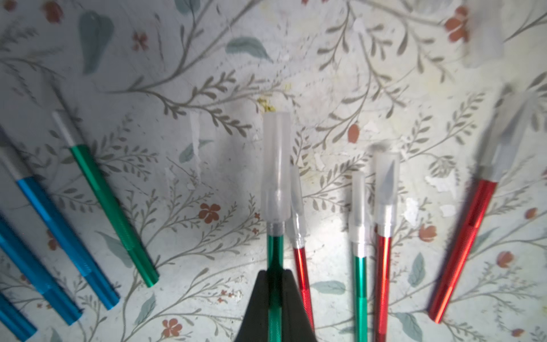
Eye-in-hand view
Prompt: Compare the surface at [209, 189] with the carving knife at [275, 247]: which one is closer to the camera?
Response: The carving knife at [275, 247] is nearer.

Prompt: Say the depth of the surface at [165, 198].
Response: About 12.3cm.

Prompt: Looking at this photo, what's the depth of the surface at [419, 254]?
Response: 12.8cm, roughly.

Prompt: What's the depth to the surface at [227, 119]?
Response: About 11.5cm from the camera.

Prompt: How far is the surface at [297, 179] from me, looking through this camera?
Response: 12.0cm from the camera.

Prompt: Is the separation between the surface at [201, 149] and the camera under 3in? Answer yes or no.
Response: no

